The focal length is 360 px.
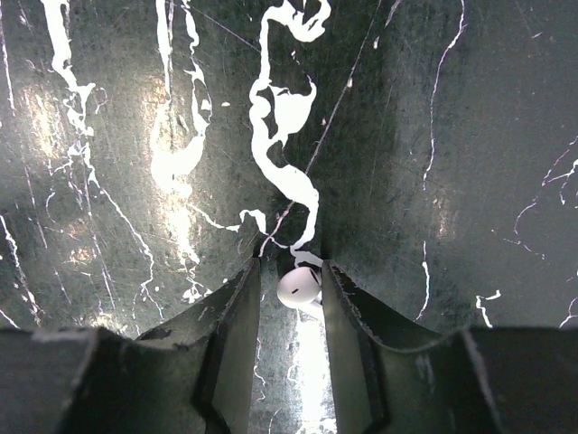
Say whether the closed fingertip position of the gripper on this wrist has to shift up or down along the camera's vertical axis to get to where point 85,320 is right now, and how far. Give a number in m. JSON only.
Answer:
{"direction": "down", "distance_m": 0.028}

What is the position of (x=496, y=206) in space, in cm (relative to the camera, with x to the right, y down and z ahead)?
(8.0, -0.6, 13.8)

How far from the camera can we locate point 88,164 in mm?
135

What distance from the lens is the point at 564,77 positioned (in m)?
0.12

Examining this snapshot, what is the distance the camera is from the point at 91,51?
0.389 ft

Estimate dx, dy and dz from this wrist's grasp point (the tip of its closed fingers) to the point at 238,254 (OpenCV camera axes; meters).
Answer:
(-0.021, -0.005, 0.001)

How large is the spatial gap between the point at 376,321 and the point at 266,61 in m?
0.09

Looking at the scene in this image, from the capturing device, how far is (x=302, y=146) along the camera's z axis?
131mm

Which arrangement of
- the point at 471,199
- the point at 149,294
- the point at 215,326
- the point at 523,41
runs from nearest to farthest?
the point at 215,326, the point at 523,41, the point at 471,199, the point at 149,294

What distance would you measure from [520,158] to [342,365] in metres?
0.10

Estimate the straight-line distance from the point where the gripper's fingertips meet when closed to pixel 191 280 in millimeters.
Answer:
44

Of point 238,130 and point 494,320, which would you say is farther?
point 494,320

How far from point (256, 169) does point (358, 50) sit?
54 mm

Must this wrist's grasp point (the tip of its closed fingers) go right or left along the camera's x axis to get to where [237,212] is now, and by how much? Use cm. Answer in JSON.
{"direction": "left", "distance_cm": 2.0}

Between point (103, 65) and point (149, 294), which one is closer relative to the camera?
point (103, 65)

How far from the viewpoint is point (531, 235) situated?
0.14 metres

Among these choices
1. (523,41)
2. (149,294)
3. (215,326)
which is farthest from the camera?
(149,294)

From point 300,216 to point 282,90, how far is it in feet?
0.16

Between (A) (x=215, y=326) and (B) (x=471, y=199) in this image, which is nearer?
(A) (x=215, y=326)

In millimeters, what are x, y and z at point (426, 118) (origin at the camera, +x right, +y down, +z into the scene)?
(48, -36, 125)

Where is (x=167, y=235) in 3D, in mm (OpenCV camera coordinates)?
(-52, 6, 147)

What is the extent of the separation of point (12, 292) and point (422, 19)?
20.3cm

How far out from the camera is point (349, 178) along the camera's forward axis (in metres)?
0.14

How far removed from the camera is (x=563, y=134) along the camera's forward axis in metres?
0.13

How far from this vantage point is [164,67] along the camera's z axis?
0.12m

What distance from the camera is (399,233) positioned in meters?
0.14

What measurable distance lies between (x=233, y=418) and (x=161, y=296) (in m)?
0.09
